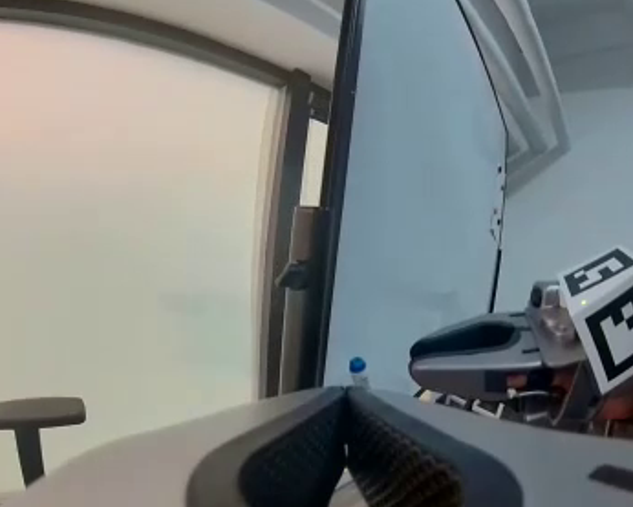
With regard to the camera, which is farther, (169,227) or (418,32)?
(169,227)

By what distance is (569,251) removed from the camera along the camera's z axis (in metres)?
1.601

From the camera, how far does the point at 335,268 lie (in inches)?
9.84

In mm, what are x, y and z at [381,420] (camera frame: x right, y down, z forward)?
(19, 51, 76)

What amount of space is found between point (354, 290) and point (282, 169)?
0.901m

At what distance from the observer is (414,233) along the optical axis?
1.252ft

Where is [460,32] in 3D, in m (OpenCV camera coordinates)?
(0.331, -0.530, 0.499)

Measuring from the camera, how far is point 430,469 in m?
0.053

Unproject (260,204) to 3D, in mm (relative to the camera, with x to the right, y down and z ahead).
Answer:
(-235, -207, 1142)

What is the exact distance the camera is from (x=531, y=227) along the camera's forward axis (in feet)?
6.032

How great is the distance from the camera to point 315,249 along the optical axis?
0.740 feet

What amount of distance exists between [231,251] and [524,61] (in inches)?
117.41

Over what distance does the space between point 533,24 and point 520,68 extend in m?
1.797

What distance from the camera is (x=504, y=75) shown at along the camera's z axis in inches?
41.34

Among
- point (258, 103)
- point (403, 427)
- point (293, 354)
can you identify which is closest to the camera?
point (403, 427)

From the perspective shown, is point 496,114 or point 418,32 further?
point 496,114

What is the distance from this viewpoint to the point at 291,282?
0.728ft

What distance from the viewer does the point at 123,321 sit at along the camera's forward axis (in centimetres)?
86.7

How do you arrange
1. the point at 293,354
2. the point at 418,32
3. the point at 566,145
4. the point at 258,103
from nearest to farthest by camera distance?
1. the point at 293,354
2. the point at 418,32
3. the point at 258,103
4. the point at 566,145

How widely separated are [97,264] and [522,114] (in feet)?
7.495

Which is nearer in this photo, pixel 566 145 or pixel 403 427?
pixel 403 427

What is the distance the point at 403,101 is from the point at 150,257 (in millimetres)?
938

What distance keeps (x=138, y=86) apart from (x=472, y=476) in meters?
1.183
